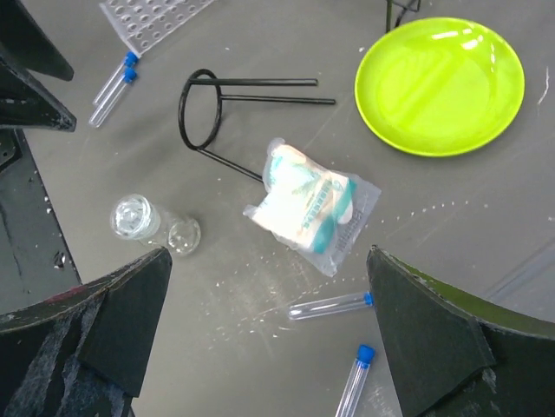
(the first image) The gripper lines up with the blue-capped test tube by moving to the left.
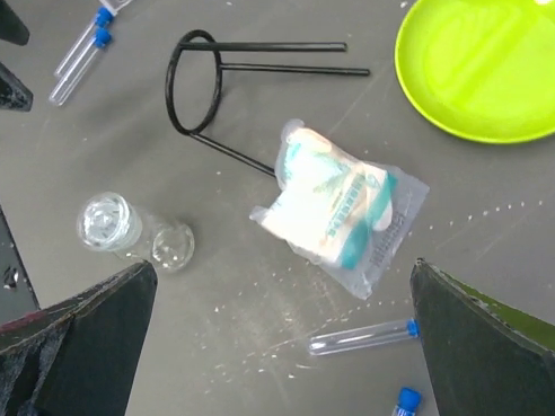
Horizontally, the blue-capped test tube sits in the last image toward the left.
